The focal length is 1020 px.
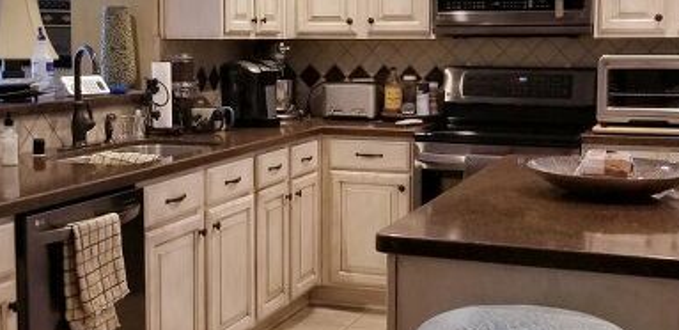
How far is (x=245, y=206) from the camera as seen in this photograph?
4.11m

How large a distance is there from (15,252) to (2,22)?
53.1 inches

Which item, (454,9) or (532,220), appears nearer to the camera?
(532,220)

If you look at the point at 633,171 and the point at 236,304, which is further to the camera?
the point at 236,304

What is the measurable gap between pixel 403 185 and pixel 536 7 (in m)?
1.02

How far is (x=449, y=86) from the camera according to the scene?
16.6ft

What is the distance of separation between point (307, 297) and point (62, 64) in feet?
5.51

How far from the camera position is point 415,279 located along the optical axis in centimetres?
232

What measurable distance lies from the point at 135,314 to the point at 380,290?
1835 millimetres

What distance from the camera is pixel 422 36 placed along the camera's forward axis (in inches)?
194

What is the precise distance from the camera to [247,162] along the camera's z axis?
13.6 ft

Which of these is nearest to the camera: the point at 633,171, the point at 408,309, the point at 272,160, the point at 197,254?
the point at 408,309

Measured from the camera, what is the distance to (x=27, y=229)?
2.69 meters

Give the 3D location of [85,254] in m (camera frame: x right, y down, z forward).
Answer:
(-0.71, 0.25, 2.86)

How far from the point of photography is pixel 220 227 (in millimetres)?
3893

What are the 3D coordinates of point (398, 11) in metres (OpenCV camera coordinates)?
(0.29, -0.75, 4.95)

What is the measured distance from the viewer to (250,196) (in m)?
4.17

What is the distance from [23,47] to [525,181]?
6.34 feet

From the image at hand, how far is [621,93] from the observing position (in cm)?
451

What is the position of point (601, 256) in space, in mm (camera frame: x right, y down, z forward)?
(530, 184, 2052)

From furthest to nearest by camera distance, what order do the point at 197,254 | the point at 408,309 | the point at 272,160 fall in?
the point at 272,160 → the point at 197,254 → the point at 408,309

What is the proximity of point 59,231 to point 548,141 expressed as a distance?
8.22ft

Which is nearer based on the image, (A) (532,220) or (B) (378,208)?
(A) (532,220)
